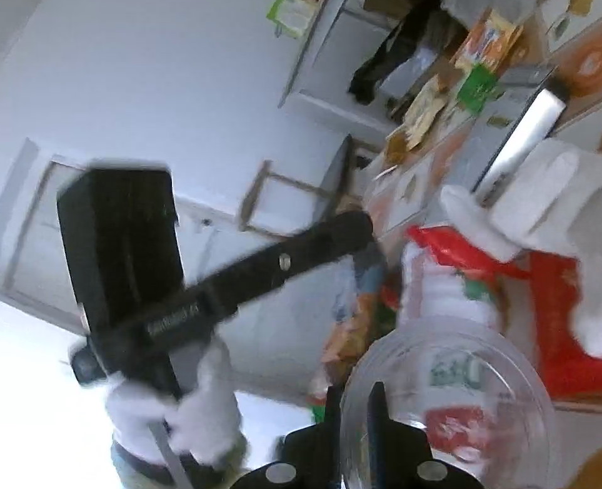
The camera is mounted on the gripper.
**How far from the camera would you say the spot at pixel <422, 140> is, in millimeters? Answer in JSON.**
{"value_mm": 495}

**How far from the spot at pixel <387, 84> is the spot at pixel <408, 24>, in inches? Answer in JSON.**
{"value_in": 9.8}

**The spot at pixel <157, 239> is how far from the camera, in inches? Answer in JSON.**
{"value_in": 8.5}

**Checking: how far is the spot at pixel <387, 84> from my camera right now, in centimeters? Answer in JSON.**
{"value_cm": 132.0}

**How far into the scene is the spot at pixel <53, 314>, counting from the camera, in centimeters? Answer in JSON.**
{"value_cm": 173.0}

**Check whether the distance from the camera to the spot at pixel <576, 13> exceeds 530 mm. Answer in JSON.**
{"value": false}

